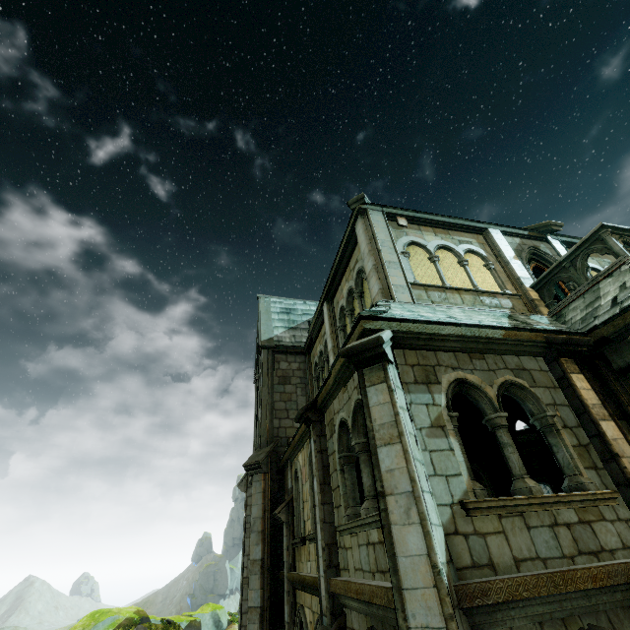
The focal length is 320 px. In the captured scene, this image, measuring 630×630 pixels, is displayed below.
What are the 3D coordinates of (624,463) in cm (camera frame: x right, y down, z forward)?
(478, 229, 486)

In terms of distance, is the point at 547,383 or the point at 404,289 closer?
the point at 547,383

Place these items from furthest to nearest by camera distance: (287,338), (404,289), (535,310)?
(287,338) → (535,310) → (404,289)

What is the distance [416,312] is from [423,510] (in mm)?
3868

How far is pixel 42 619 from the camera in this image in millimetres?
75438

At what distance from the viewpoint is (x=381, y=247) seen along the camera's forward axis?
28.7 ft

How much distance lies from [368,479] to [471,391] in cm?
235

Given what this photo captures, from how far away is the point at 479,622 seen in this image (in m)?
3.37

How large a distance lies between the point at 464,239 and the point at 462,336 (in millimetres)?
5933

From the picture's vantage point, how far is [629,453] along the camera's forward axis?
5.00 meters

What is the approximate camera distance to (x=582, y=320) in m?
6.87

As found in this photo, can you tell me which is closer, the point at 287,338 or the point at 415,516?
the point at 415,516

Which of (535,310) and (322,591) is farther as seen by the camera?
(535,310)

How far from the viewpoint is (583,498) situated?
14.7 feet

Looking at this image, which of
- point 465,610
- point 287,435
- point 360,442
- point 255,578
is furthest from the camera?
point 287,435

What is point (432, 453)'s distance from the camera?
4480 mm

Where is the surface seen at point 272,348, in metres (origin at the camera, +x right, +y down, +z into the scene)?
(-2.22, 1.76, 16.30)

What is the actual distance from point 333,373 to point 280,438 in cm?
857

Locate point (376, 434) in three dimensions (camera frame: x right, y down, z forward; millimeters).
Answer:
(855, 1663, 4379)

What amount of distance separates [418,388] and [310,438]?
3.78 metres

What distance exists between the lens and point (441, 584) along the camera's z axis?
3242mm

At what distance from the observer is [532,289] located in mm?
9133

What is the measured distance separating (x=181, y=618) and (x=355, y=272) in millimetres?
33917
